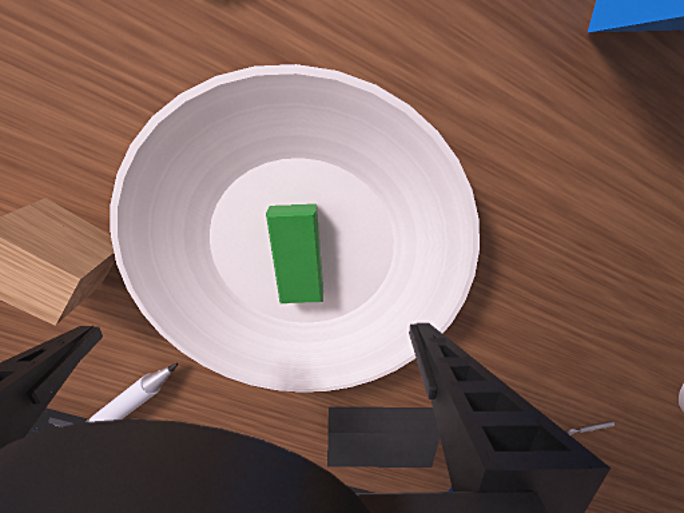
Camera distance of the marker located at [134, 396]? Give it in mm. 220 mm.
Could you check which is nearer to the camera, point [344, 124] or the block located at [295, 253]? Point [344, 124].
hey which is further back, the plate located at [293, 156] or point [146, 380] Point [146, 380].
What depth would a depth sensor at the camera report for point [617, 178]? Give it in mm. 170 mm.
